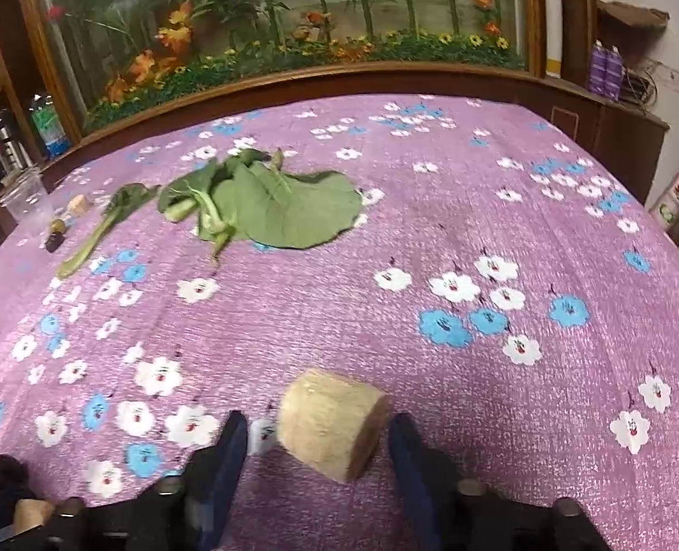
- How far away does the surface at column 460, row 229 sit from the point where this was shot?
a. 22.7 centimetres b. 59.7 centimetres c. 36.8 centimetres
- a
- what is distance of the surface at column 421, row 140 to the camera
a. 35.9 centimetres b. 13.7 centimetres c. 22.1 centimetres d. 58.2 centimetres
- a
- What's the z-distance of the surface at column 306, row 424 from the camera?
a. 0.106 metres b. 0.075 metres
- a
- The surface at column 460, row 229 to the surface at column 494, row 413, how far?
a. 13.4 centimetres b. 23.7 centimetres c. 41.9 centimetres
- a
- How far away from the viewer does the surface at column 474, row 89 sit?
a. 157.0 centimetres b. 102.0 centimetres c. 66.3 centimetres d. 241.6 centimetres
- b
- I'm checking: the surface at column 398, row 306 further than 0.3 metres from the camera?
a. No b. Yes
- a
